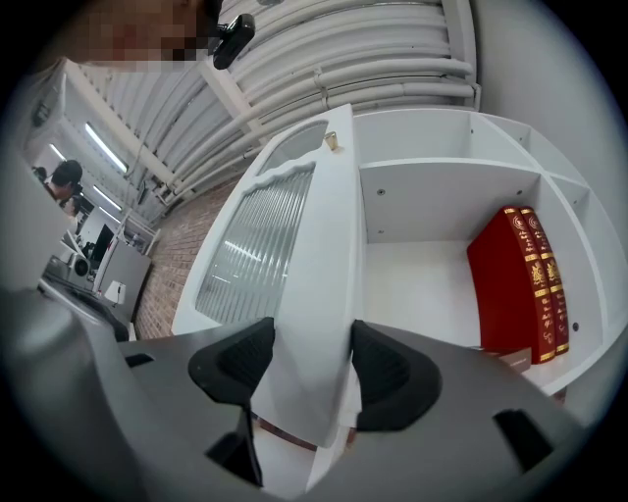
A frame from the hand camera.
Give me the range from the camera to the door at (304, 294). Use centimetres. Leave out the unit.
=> 10.4
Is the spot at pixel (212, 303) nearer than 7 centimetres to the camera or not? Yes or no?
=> No
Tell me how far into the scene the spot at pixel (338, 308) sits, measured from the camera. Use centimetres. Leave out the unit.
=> 9.5
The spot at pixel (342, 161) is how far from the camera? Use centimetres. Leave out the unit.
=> 14.5
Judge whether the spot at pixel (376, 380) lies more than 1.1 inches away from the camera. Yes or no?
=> Yes
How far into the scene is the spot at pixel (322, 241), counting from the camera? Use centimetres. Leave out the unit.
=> 11.6
